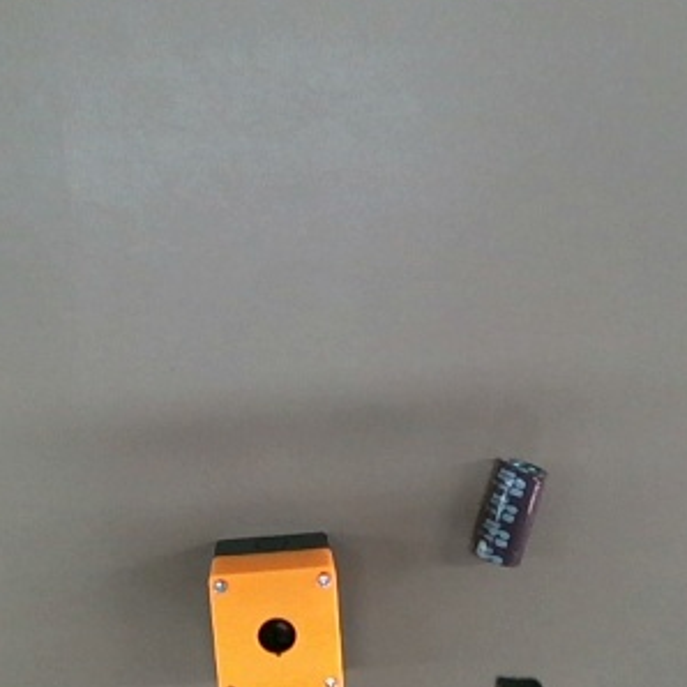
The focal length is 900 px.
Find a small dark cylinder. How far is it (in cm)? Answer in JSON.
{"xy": [510, 508], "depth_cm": 54.1}
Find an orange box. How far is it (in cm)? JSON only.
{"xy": [273, 618], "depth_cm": 51.6}
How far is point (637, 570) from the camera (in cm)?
57.7
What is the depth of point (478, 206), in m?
0.537
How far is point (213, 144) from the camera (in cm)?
52.5
